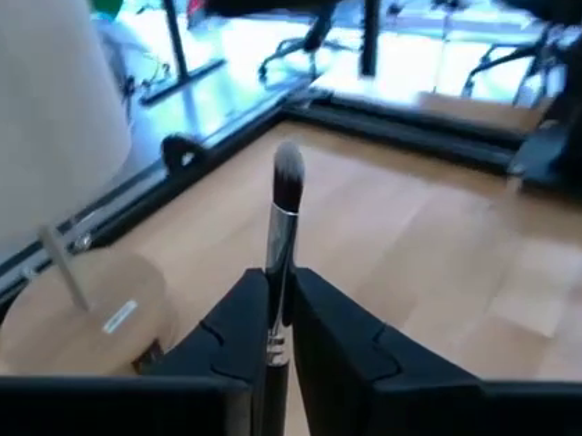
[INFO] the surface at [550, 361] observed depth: 13.5 inches.
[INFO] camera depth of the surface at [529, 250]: 17.0 inches.
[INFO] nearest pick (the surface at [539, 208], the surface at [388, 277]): The surface at [388, 277].
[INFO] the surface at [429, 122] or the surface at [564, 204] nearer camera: The surface at [564, 204].
